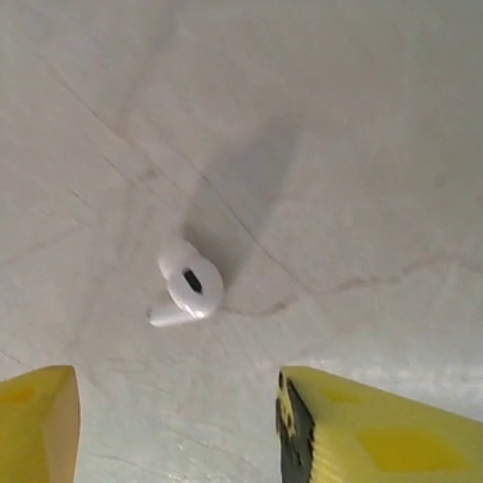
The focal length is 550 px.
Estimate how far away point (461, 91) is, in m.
0.12
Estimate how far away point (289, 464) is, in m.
0.08
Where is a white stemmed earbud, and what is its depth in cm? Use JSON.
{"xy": [194, 279], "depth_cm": 16.0}
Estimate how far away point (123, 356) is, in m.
0.19
